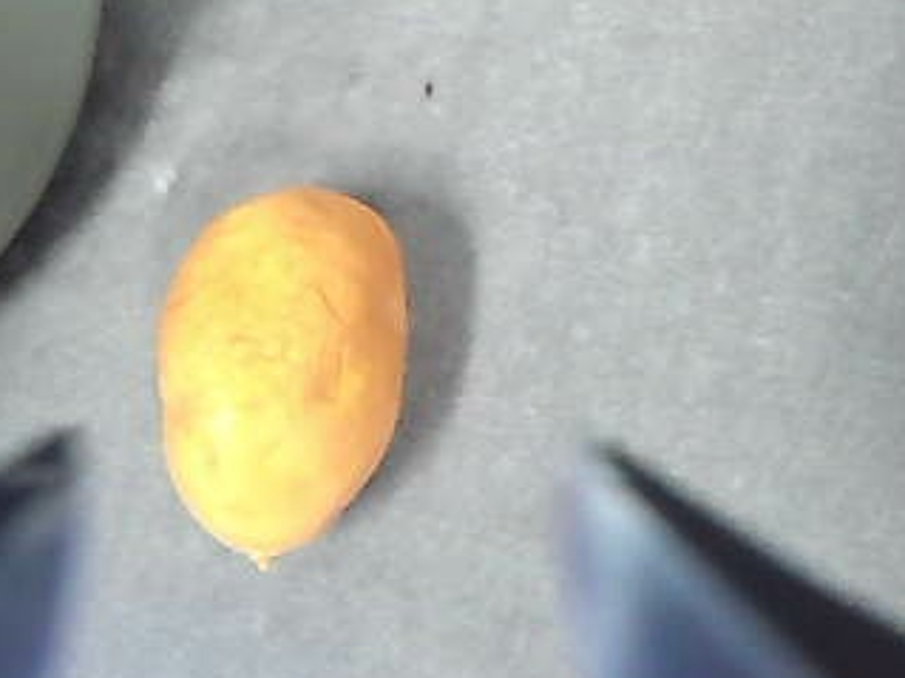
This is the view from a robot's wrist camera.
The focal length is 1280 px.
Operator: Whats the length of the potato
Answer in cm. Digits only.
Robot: 9.0
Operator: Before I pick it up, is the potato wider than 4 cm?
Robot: Yes.
